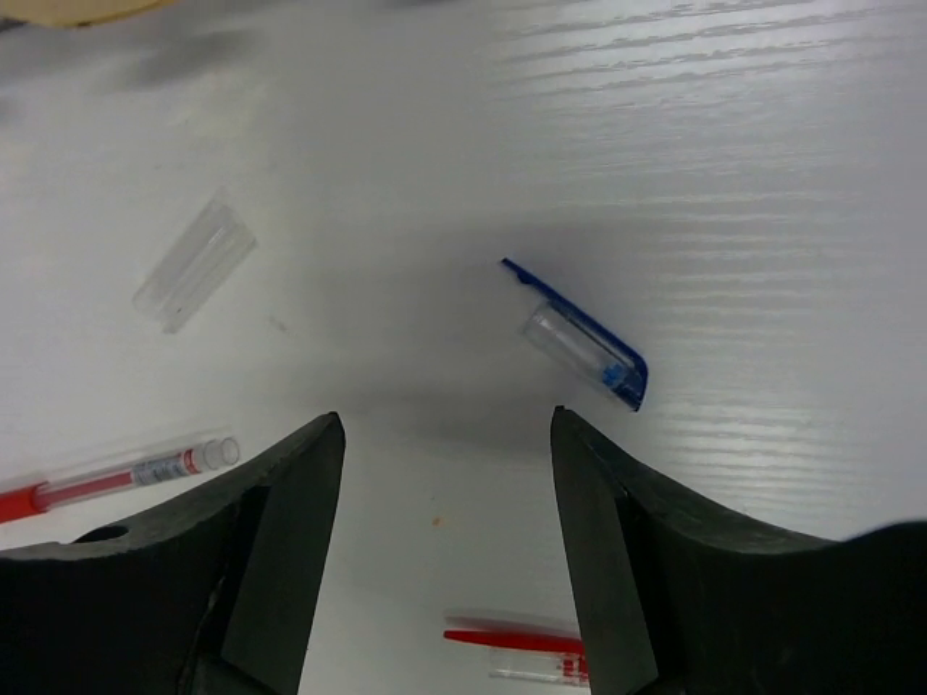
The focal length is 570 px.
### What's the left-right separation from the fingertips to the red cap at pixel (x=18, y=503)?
6 inches to the left, approximately.

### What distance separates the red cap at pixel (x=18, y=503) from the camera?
Estimated at 8 inches.

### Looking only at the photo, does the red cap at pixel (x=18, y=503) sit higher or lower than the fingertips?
The red cap at pixel (x=18, y=503) is lower in the photo.

